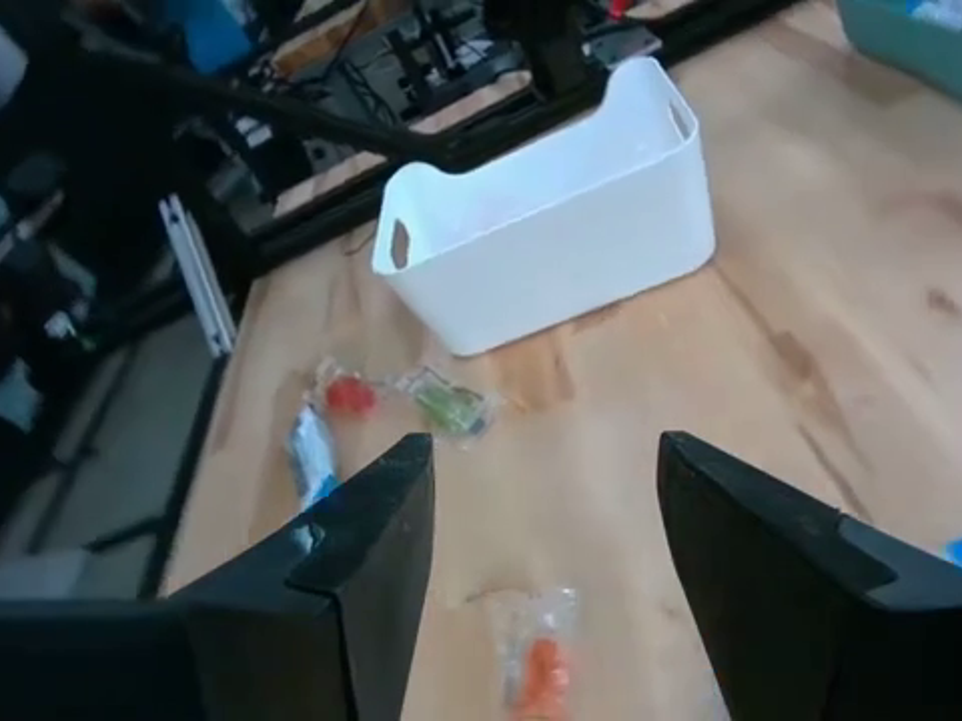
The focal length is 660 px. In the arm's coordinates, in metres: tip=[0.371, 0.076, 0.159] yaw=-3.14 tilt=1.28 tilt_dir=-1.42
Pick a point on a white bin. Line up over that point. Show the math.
White bin: pixel (546, 209)
Going straight down, the gripper lands: below the image
Error right in the image ≈ -0.022 m
Error up in the image ≈ 0.232 m
Image right, in the arm's axes = (cos(yaw), sin(yaw)) = (cos(-3.14), sin(-3.14)) = (-1.000, -0.002)
Image up, in the arm's axes = (-sin(yaw), cos(yaw)) = (0.002, -1.000)
Move = error right × image right + error up × image up = -0.022 × (-1.000, -0.002) + 0.232 × (0.002, -1.000) = (0.022, -0.232) m
Goal = tip + move = (0.371, 0.076) + (0.022, -0.232) = (0.393, -0.156) m
Distance to move = √(0.022² + (-0.232)²) = 0.233 m
Lined up before the move (within 0.02 m)? 0.233 ≥ 0.02, so no
